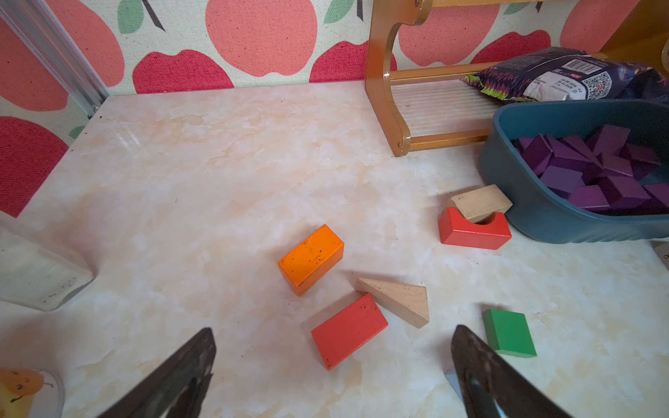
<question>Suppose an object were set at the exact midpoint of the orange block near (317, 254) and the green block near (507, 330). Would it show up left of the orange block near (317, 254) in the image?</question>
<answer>no</answer>
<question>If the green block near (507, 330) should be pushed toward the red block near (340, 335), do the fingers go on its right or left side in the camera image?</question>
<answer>right</answer>
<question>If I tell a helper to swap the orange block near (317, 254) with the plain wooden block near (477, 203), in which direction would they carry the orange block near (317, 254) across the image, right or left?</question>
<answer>right</answer>
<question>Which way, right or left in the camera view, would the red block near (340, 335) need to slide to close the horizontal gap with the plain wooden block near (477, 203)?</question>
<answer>right</answer>
